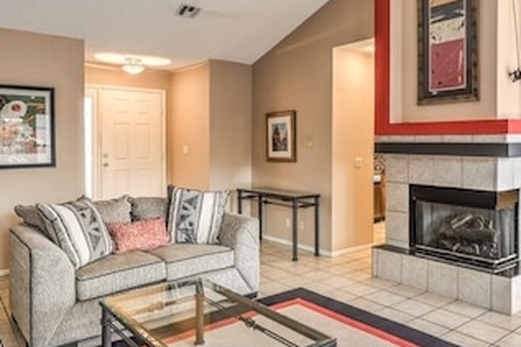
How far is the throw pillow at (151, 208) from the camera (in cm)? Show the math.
Edges: (130, 208), (168, 207)
Real size ≈ 31.9 cm
Size in pixels = √((168 − 130)² + (208 − 207)²) = 38 px
Focal length ≈ 460 px
Depth = focal length × real size / size in pixels = 460 × 31.9 / 38 = 386.2 cm
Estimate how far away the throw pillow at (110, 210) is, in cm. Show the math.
Edges: (94, 205), (131, 205)
Real size ≈ 30.3 cm
Size in pixels = 131 − 94 = 37 px
Depth = focal length × real size / size in pixels = 460 × 30.3 / 37 = 376.7 cm
